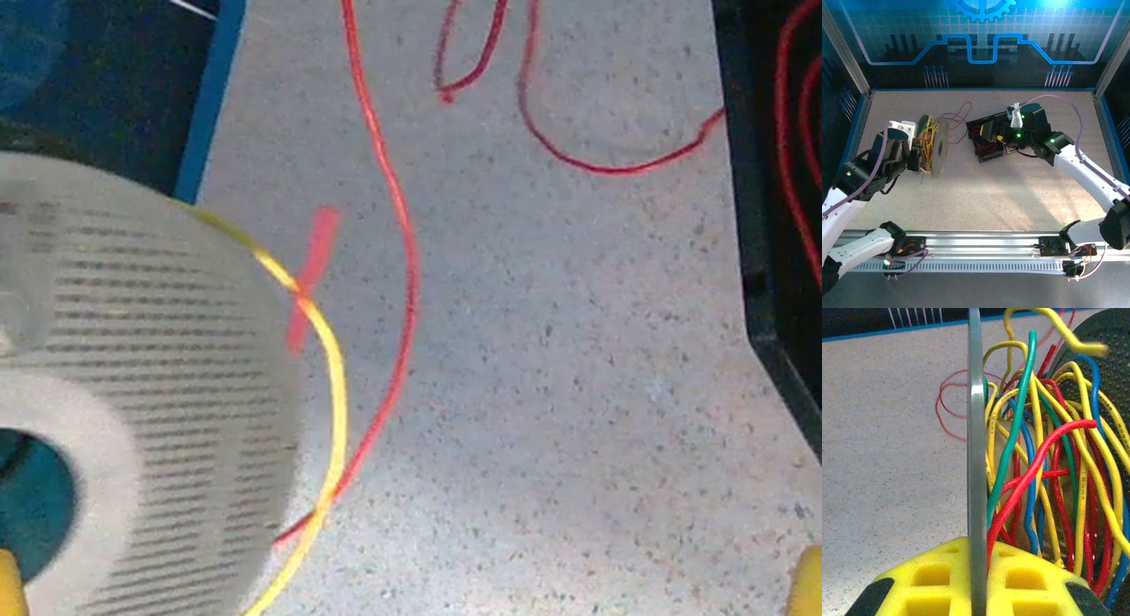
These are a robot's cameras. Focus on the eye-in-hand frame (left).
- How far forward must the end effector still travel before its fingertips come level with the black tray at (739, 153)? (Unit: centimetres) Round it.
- 18 cm.
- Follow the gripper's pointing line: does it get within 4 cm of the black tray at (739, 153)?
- No.
